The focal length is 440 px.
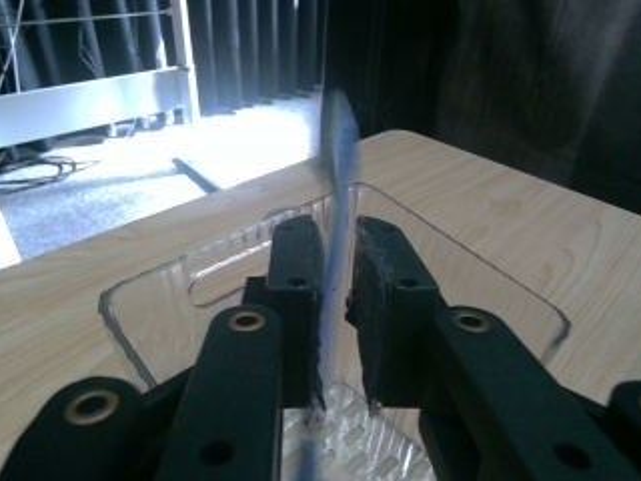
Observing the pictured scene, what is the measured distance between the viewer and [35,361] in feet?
0.76

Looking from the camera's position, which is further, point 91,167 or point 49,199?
point 91,167

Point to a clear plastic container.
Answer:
(129,321)

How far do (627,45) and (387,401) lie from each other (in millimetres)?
1268

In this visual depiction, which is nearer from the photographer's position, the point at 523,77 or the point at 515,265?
the point at 515,265

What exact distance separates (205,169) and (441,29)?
3.262ft

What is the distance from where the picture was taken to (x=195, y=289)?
0.451 ft

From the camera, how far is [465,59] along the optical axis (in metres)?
1.36

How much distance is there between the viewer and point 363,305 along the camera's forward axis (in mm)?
91

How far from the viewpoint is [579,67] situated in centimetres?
112.3

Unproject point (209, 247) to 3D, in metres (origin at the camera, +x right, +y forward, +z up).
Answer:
(-0.036, 0.137, -0.002)

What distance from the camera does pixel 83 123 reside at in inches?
55.48

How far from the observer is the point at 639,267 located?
0.34 m

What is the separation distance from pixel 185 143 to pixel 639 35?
1643 millimetres

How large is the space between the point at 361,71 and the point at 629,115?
0.73 m

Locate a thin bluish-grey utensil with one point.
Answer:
[339,151]

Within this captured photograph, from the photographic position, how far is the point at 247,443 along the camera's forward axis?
0.05 m

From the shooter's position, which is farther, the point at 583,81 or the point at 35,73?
the point at 35,73

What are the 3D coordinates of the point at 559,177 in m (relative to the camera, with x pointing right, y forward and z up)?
(0.673, 1.267, 0.178)
